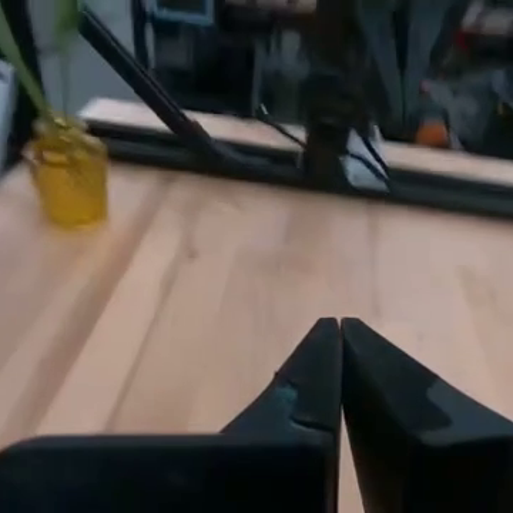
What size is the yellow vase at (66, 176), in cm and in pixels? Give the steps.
True size ~ 10.4 cm
Opposite edges: (66, 120), (66, 227)
Size in pixels = 227 - 120 = 107 px
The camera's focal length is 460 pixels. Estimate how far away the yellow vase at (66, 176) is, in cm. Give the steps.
Depth = focal length * true size / size in pixels = 460 * 10.4 / 107 = 44.7 cm
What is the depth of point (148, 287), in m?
0.416
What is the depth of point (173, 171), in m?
0.582
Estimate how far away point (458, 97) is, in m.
3.271
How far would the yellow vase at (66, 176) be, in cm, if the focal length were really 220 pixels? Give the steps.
Depth = focal length * true size / size in pixels = 220 * 10.4 / 107 = 21.4 cm
